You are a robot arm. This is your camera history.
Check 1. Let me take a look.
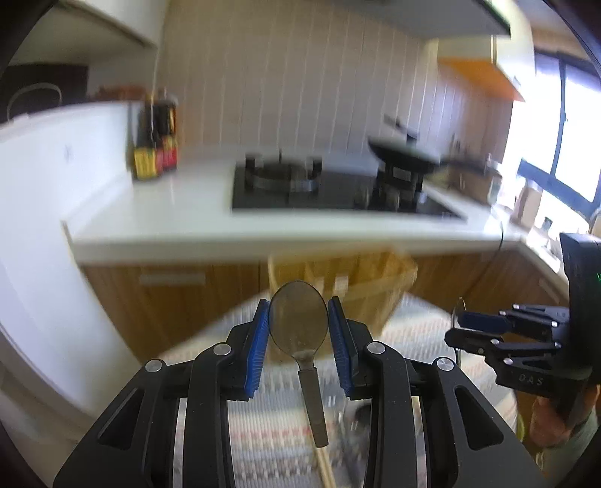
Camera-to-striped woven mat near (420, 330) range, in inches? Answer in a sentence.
The striped woven mat near (420, 330) sits 14.5 inches from the camera.
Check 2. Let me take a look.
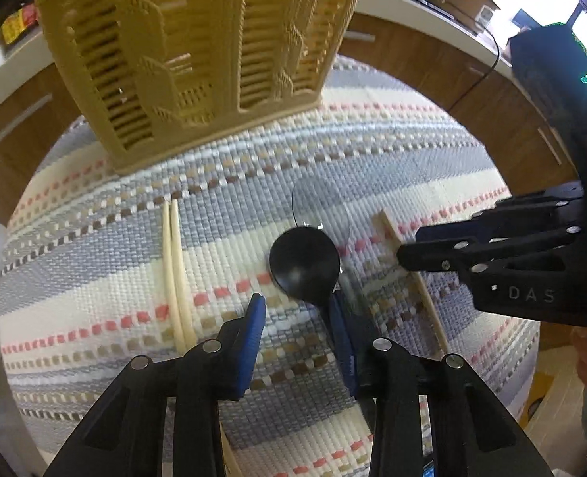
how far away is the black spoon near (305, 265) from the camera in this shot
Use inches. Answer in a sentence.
From the look of it, the black spoon near (305, 265) is 5.2 inches from the camera.
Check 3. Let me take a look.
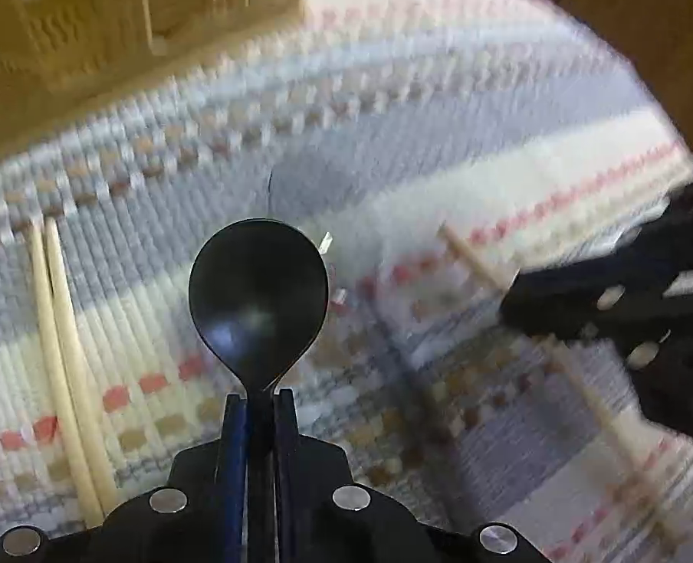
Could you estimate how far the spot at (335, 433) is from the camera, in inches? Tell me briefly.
The spot at (335, 433) is at a depth of 6.0 inches.
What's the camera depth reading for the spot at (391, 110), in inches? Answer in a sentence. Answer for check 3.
Along the camera's viewing axis, the spot at (391, 110) is 8.0 inches out.
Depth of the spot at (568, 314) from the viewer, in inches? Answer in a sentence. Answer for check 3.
The z-distance from the camera to the spot at (568, 314) is 6.1 inches.
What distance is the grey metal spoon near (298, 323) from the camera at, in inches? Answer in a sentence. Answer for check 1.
Along the camera's viewing axis, the grey metal spoon near (298, 323) is 4.6 inches out.
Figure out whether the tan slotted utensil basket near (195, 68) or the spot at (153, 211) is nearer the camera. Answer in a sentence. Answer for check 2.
Checking the spot at (153, 211) against the tan slotted utensil basket near (195, 68), the one with less depth is the tan slotted utensil basket near (195, 68).
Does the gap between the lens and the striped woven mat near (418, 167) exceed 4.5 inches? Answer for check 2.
yes
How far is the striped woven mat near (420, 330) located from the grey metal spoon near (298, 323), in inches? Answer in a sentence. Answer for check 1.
Going straight from the striped woven mat near (420, 330) to the grey metal spoon near (298, 323) covers 14.0 inches.
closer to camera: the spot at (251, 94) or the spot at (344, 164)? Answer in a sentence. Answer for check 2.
Of the spot at (251, 94) and the spot at (344, 164), nearest the camera position is the spot at (251, 94).
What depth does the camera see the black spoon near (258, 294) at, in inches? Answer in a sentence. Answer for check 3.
The range from the camera to the black spoon near (258, 294) is 4.9 inches.
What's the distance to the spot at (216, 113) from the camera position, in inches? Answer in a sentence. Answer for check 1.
The range from the camera to the spot at (216, 113) is 28.2 inches.
